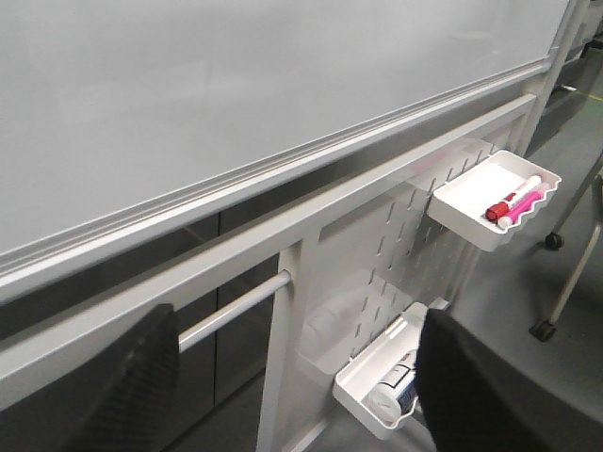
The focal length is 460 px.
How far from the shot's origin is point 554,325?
1.321m

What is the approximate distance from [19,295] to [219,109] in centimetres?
11.0

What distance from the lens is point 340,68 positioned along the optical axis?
26.7 cm

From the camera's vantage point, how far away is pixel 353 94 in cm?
29.1

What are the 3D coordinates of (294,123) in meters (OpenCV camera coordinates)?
(-0.004, -0.046, 0.259)

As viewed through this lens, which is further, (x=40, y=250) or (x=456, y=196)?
(x=456, y=196)

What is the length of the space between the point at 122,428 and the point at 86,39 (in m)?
0.130

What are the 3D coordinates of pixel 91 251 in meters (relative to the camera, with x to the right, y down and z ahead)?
(-0.086, 0.018, 0.191)

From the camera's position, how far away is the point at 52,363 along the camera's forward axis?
20.3cm

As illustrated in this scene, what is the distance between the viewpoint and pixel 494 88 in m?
0.493

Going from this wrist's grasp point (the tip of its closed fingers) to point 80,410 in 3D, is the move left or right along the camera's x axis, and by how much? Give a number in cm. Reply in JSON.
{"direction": "left", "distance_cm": 3.2}

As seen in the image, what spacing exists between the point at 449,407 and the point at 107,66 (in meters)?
0.153

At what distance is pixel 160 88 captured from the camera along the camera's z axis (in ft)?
0.610

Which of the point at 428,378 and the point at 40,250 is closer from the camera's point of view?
the point at 428,378

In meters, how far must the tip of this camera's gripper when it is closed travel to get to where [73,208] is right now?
0.116

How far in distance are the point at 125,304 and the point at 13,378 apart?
52mm

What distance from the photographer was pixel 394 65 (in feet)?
1.024

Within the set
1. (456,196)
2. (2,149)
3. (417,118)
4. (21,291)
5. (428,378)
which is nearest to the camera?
(428,378)

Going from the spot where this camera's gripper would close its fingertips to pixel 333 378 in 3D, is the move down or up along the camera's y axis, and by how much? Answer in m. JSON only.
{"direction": "down", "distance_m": 0.171}

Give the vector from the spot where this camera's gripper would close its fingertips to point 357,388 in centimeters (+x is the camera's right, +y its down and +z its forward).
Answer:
(6.6, 18.3, 44.0)

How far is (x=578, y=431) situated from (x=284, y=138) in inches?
8.27

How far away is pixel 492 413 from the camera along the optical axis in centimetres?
7.7

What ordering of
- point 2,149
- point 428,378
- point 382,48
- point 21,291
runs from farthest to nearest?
point 382,48 → point 21,291 → point 2,149 → point 428,378

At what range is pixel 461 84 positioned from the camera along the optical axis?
41.8cm

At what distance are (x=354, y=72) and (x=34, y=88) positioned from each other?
0.179 m

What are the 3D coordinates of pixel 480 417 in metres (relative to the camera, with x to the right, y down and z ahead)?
(0.031, 0.036, 0.081)

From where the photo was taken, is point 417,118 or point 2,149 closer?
point 2,149
